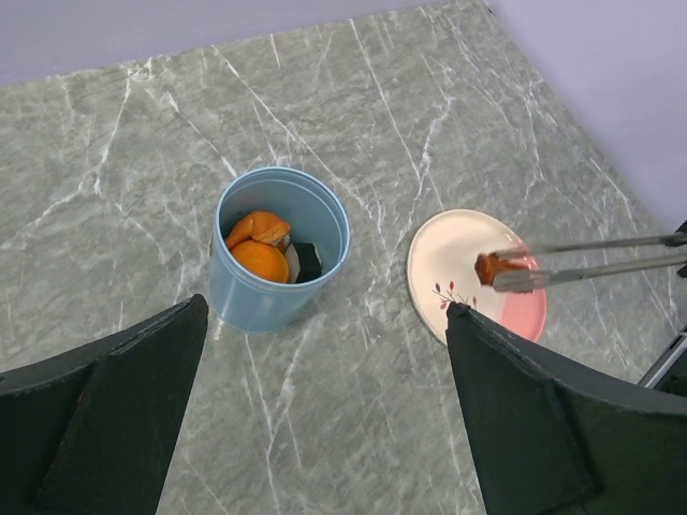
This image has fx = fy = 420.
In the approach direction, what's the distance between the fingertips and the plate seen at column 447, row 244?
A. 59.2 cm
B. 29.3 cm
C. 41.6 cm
B
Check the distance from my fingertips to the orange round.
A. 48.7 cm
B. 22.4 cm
B
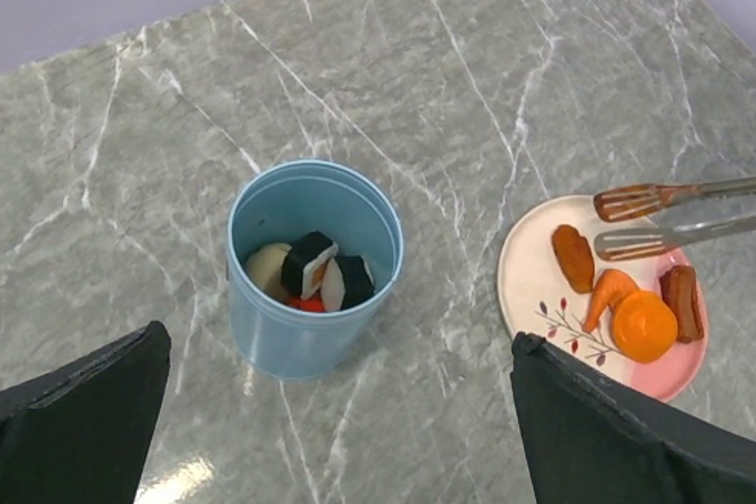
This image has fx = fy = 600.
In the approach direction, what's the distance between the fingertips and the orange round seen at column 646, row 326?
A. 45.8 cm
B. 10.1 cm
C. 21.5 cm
C
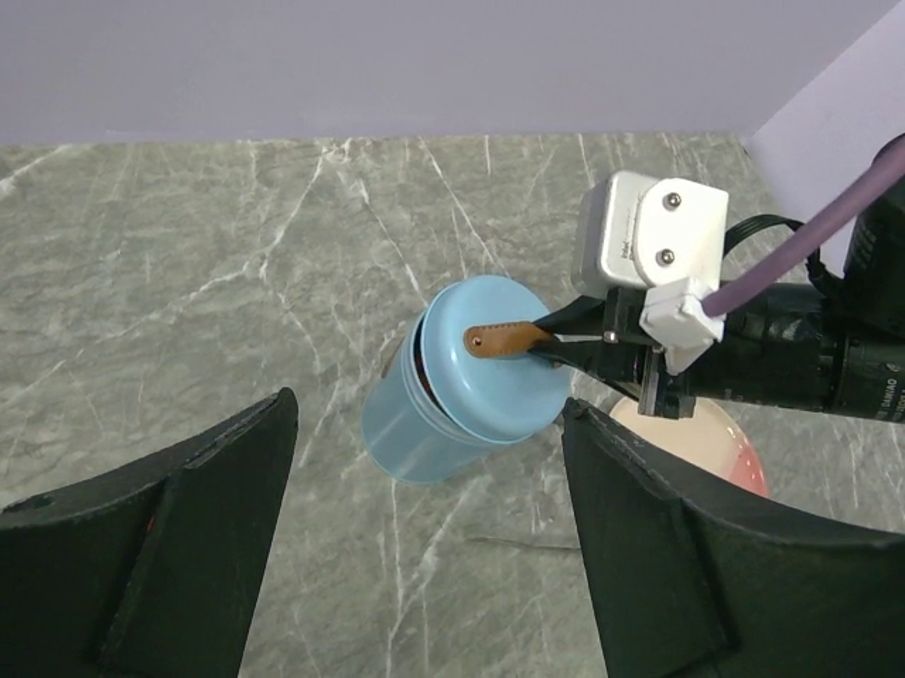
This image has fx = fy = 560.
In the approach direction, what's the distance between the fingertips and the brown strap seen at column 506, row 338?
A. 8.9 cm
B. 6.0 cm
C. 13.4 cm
C
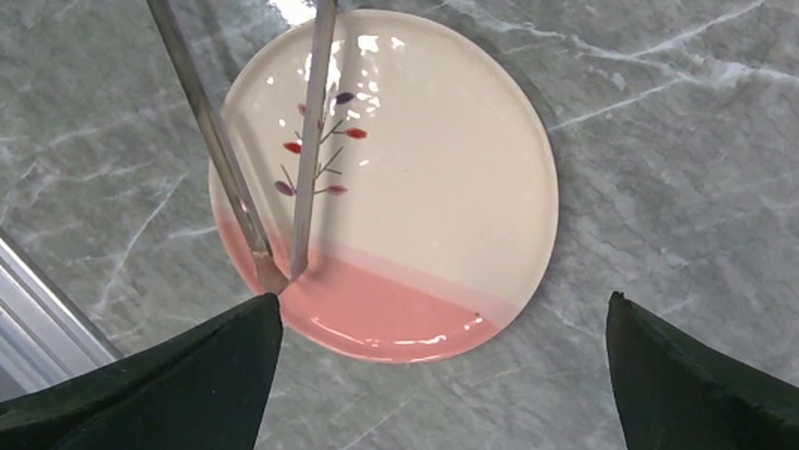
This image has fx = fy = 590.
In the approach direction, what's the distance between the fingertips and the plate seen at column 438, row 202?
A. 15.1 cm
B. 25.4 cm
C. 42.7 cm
A
